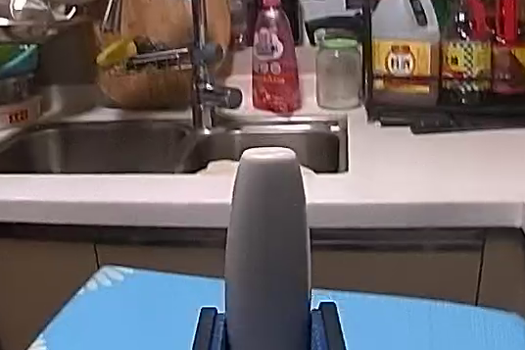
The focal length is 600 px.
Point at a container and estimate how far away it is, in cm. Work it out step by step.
Location: (405, 31)
Opposite edges: (371, 38), (439, 38)
Size in the image = 439 - 371 = 68 px
True size ≈ 12.8 cm
Distance from the camera = focal length * true size / size in the image = 600 * 12.8 / 68 = 112.9 cm
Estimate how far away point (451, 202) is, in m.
0.741
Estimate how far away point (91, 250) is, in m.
0.833
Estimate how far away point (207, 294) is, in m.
0.629
